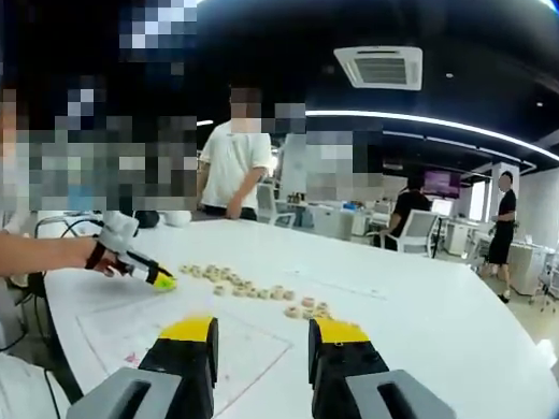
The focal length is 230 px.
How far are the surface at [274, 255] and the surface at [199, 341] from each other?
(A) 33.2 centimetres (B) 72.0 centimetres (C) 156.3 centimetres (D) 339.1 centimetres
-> B
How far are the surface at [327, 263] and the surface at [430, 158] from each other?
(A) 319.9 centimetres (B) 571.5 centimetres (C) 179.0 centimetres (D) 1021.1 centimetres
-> B
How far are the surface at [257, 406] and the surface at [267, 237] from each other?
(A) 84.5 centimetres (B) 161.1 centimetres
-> A
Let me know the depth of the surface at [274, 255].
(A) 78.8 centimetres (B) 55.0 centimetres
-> A
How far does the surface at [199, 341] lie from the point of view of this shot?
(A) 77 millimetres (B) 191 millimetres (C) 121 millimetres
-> A
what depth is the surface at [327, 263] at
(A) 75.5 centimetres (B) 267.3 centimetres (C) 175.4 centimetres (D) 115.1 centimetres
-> A
